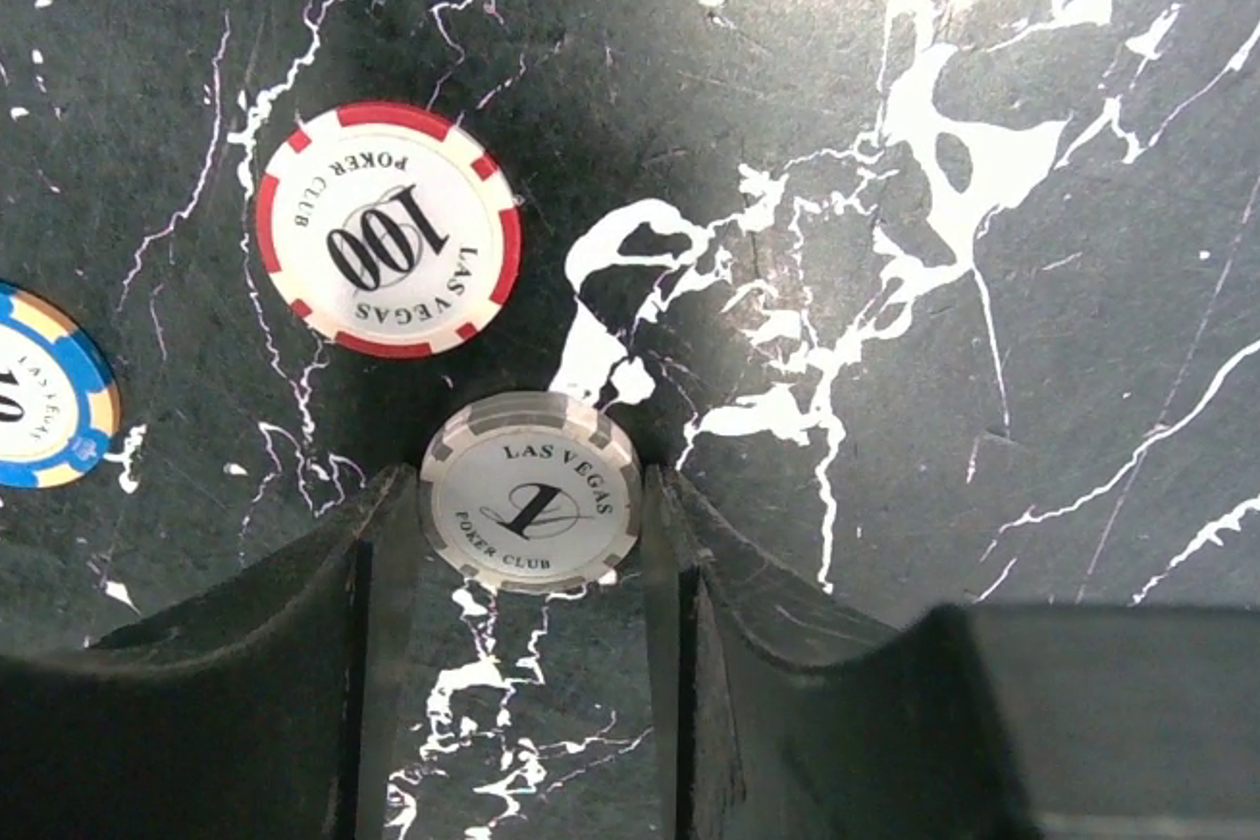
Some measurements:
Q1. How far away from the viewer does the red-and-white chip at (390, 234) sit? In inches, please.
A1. approximately 5in

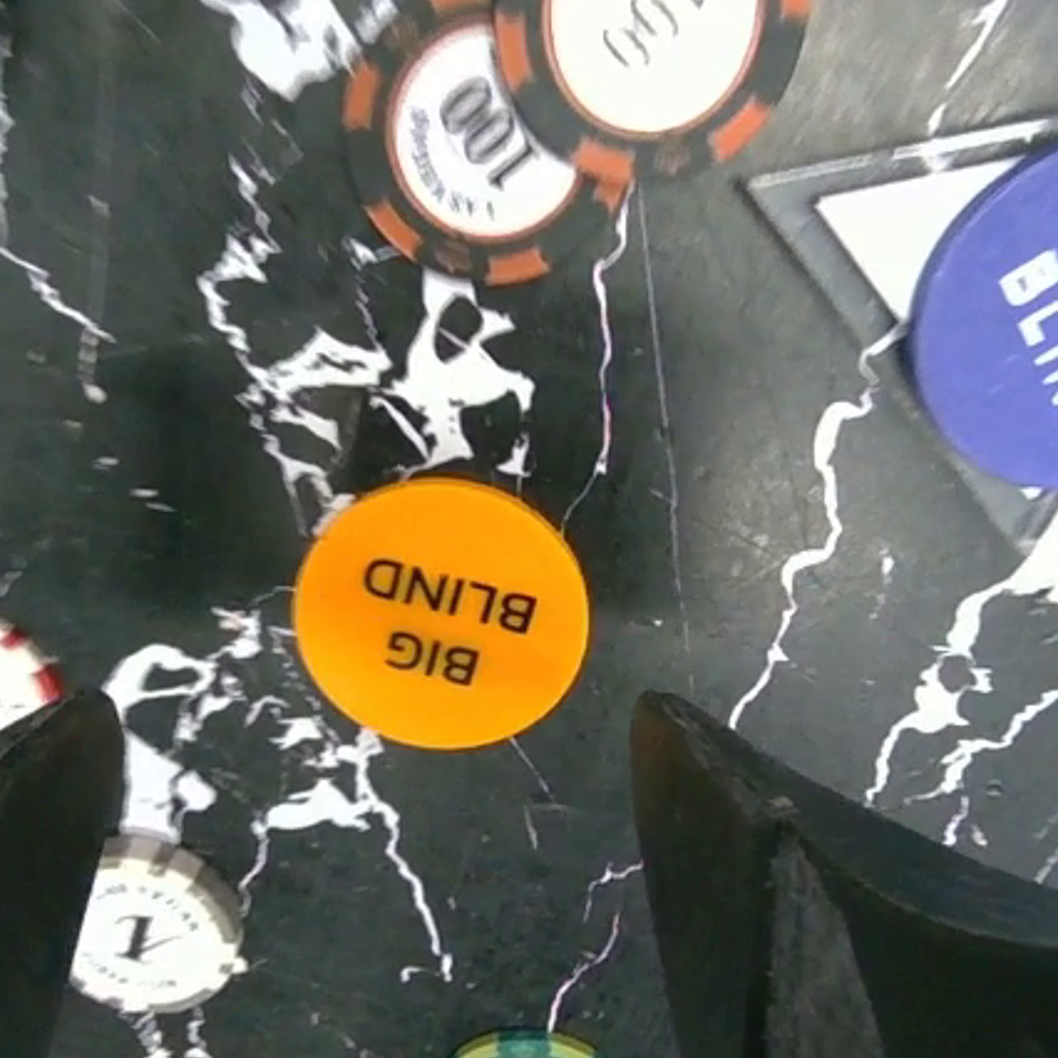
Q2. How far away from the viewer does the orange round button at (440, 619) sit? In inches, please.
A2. approximately 7in

